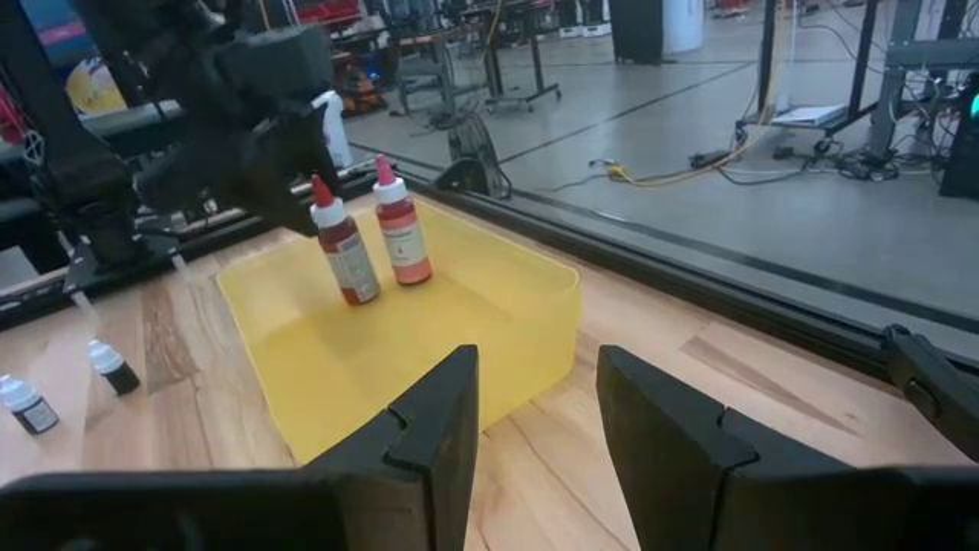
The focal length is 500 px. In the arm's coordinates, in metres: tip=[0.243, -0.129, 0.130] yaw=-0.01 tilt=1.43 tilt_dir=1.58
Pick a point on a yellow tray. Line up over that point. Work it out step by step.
Yellow tray: at (341, 354)
Where the gripper would land: below the image
Offset right in the image ~ -0.152 m
Offset up in the image ~ 0.227 m
Image right, in the arm's axes = (cos(yaw), sin(yaw)) = (cos(-0.01), sin(-0.01)) = (1.000, -0.010)
Image up, in the arm's axes = (-sin(yaw), cos(yaw)) = (0.010, 1.000)
Move = offset right * image right + offset up * image up = -0.152 * (1.000, -0.010) + 0.227 * (0.010, 1.000) = (-0.150, 0.229) m
Goal = tip + move = (0.243, -0.129) + (-0.150, 0.229) = (0.093, 0.100) m
Length of the move = sqrt((-0.150)**2 + 0.229**2) = 0.274 m
Lined up before moving (within 0.02 m)? 0.274 >= 0.02, so no
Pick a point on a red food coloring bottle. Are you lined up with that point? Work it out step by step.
Red food coloring bottle: at (341, 244)
Where the gripper would land: below the image
Offset right in the image ~ -0.152 m
Offset up in the image ~ 0.293 m
Image right, in the arm's axes = (cos(yaw), sin(yaw)) = (cos(-0.01), sin(-0.01)) = (1.000, -0.010)
Image up, in the arm's axes = (-sin(yaw), cos(yaw)) = (0.010, 1.000)
Move = offset right * image right + offset up * image up = -0.152 * (1.000, -0.010) + 0.293 * (0.010, 1.000) = (-0.149, 0.295) m
Goal = tip + move = (0.243, -0.129) + (-0.149, 0.295) = (0.094, 0.166) m
Length of the move = sqrt((-0.149)**2 + 0.295**2) = 0.330 m
Lined up (within 0.02 m)? 0.330 >= 0.02, so no
